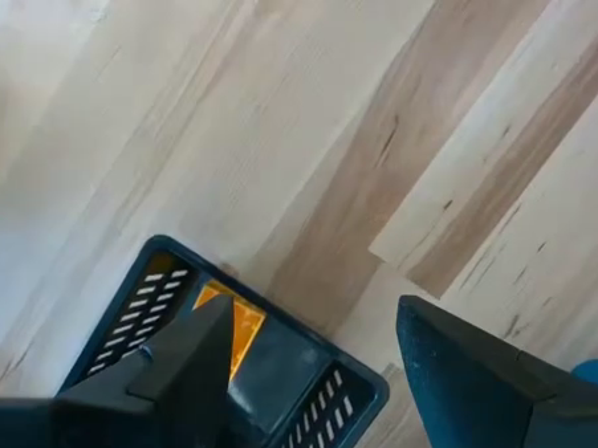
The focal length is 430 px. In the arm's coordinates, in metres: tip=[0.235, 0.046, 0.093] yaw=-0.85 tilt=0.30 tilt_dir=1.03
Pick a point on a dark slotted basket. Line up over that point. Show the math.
Dark slotted basket: at (142, 312)
Going straight down, the gripper lands at: (325, 266)
Error right in the picture ~ -0.085 m
Error up in the picture ~ -0.019 m
Picture right, in the arm's axes = (cos(yaw), sin(yaw)) = (cos(-0.85), sin(-0.85)) = (0.660, -0.751)
Picture up, in the arm's axes = (-sin(yaw), cos(yaw)) = (0.751, 0.660)
Move = error right * picture right + error up * picture up = -0.085 * (0.660, -0.751) + (-0.019) * (0.751, 0.660) = (-0.070, 0.051) m
Goal = tip + move = (0.235, 0.046) + (-0.070, 0.051) = (0.165, 0.097) m
Distance to move = sqrt((-0.070)**2 + 0.051**2) = 0.087 m
Lined up before moving (within 0.02 m)? 0.087 >= 0.02, so no
